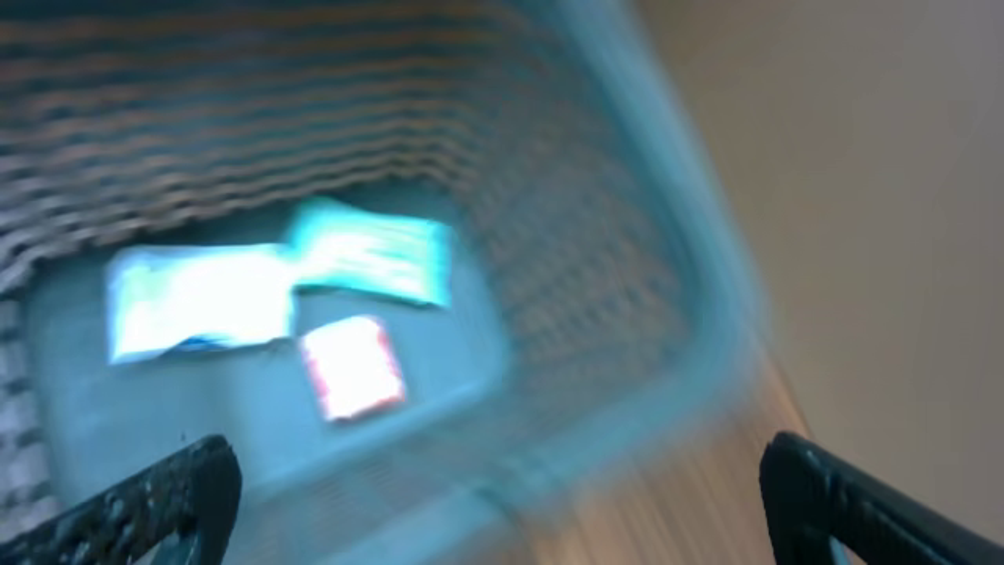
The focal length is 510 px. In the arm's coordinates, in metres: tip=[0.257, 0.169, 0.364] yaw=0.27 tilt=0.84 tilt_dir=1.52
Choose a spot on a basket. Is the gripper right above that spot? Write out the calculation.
Basket: at (628, 298)
Spot straight below the gripper: (353, 455)
Error right in the image ≈ 0.156 m
Error up in the image ≈ 0.103 m
Image right, in the arm's axes = (cos(yaw), sin(yaw)) = (cos(0.27), sin(0.27)) = (0.964, 0.267)
Image up, in the arm's axes = (-sin(yaw), cos(yaw)) = (-0.267, 0.964)
Move = error right × image right + error up × image up = 0.156 × (0.964, 0.267) + 0.103 × (-0.267, 0.964) = (0.123, 0.141) m
New position = tip + move = (0.257, 0.169) + (0.123, 0.141) = (0.380, 0.310) m
Length of the move = √(0.123² + 0.141²) = 0.187 m
Lined up (within 0.02 m)? 0.187 ≥ 0.02, so no
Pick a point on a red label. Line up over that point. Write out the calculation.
Red label: at (353, 364)
Spot straight below the gripper: (353, 455)
Error right in the image ≈ -0.008 m
Error up in the image ≈ 0.072 m
Image right, in the arm's axes = (cos(yaw), sin(yaw)) = (cos(0.27), sin(0.27)) = (0.964, 0.267)
Image up, in the arm's axes = (-sin(yaw), cos(yaw)) = (-0.267, 0.964)
Move = error right × image right + error up × image up = -0.008 × (0.964, 0.267) + 0.072 × (-0.267, 0.964) = (-0.027, 0.067) m
New position = tip + move = (0.257, 0.169) + (-0.027, 0.067) = (0.230, 0.236) m
Length of the move = √((-0.027)² + 0.067²) = 0.072 m
Lined up before moving (within 0.02 m)? 0.072 ≥ 0.02, so no
